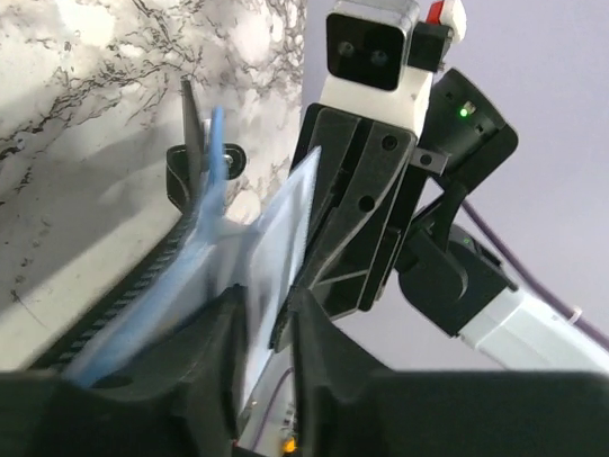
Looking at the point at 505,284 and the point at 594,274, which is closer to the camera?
the point at 505,284

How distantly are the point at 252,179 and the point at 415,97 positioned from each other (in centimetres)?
21.4

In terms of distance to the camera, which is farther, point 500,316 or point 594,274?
point 594,274

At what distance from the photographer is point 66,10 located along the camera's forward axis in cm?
18.0

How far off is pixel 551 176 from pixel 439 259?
0.993 feet

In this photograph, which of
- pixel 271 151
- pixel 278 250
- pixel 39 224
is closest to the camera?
pixel 278 250

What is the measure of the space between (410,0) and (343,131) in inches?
2.70

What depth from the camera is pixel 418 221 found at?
30.2 centimetres

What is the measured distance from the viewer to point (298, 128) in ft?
1.74

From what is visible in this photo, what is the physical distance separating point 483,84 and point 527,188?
13.3 centimetres

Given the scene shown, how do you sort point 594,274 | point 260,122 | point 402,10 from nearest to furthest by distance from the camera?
point 402,10, point 260,122, point 594,274

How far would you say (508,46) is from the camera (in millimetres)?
466

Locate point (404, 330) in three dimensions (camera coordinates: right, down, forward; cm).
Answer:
(15.2, 15.5, 67.3)

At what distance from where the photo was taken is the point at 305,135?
0.24 metres

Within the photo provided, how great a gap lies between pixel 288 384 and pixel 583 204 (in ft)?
1.72

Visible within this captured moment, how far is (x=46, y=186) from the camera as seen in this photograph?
18.7cm

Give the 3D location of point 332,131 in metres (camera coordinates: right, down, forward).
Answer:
(0.014, -0.050, 0.227)

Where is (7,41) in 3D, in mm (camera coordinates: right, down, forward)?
(-108, -68, 157)

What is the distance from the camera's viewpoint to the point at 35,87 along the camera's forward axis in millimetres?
172

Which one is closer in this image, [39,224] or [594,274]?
[39,224]

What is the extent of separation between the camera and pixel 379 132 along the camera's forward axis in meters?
0.22

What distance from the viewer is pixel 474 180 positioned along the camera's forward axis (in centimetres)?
30.1

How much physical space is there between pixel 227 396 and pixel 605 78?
51.8 cm
